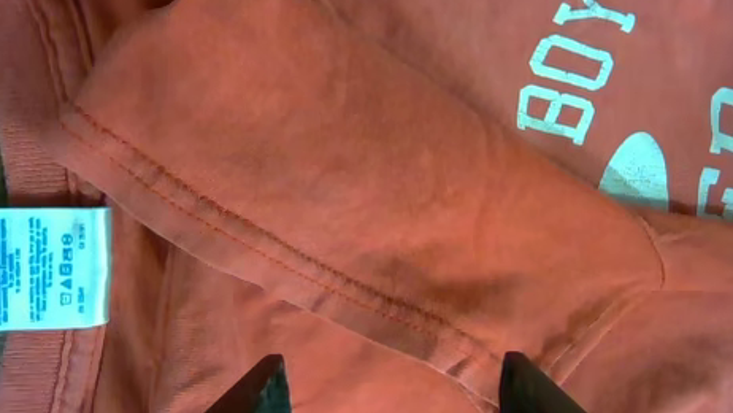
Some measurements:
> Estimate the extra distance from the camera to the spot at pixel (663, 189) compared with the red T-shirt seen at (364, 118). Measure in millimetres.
71
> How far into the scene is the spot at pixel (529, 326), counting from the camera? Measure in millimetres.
207
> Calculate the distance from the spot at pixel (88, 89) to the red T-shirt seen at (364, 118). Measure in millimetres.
77
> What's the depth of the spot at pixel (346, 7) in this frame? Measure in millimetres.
170
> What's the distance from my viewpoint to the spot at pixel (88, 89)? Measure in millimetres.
140
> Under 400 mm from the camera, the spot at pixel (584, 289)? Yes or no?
yes
